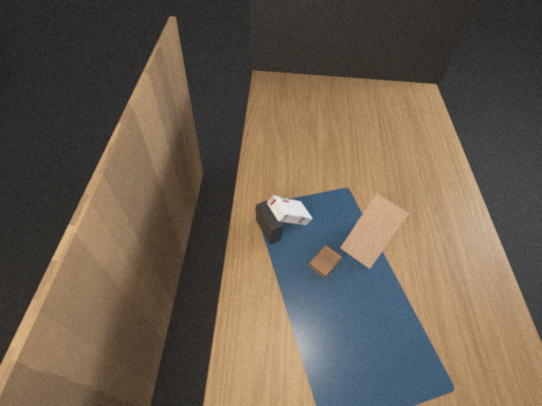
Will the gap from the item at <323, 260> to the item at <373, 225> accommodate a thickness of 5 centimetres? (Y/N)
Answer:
N
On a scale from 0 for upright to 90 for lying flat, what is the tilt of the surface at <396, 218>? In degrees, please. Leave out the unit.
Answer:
42
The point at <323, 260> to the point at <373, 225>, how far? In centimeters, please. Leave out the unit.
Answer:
15
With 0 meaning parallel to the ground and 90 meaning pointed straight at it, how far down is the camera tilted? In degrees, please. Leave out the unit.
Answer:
54
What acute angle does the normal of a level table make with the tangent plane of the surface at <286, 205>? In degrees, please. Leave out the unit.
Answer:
49
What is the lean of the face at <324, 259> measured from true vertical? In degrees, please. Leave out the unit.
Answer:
90
